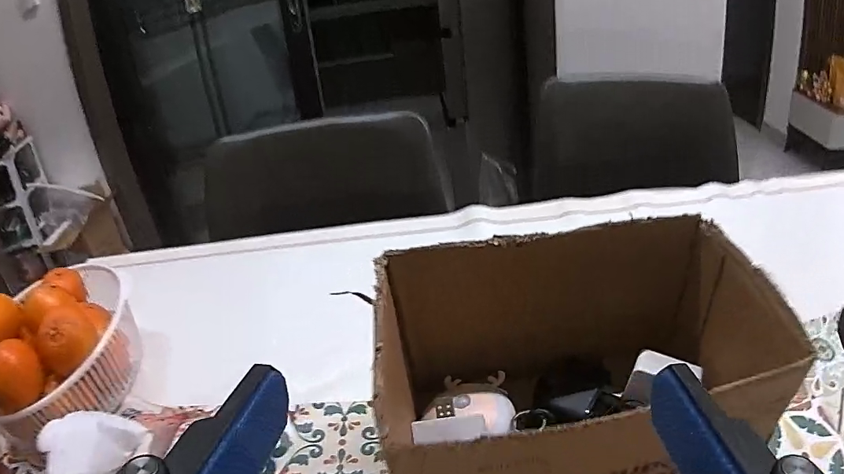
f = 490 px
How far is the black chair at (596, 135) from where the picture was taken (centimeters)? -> Around 78.3 cm
